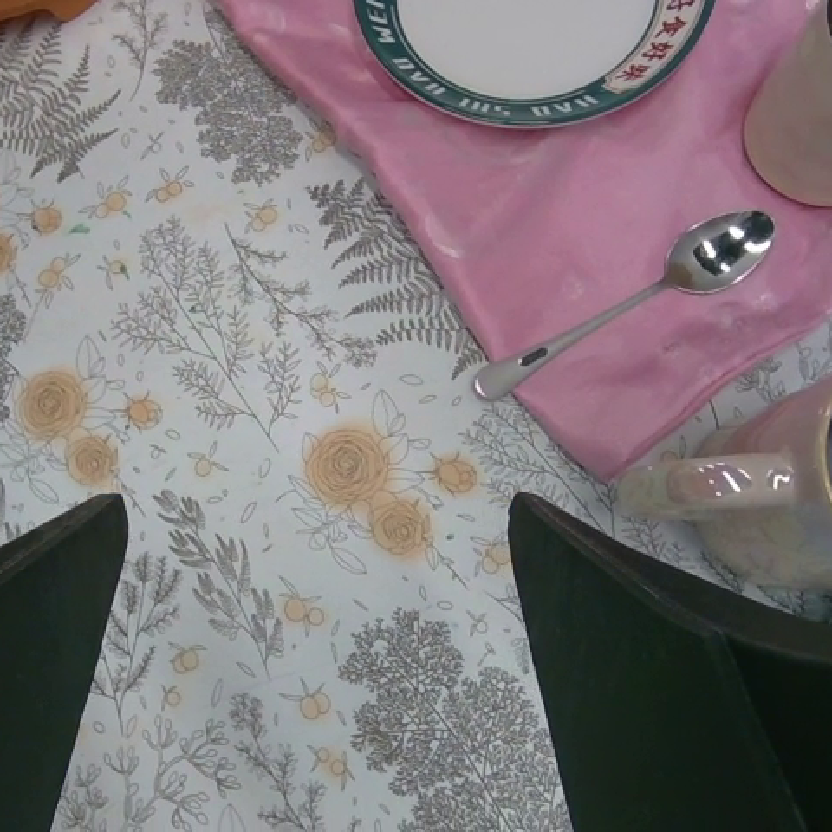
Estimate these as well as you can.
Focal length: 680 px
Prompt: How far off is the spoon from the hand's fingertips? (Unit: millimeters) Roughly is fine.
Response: About 294 mm from the spoon.

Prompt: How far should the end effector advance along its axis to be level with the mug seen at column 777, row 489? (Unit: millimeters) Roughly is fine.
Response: 52 mm more.

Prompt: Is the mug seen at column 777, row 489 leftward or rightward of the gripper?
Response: Right, as far as I can tell.

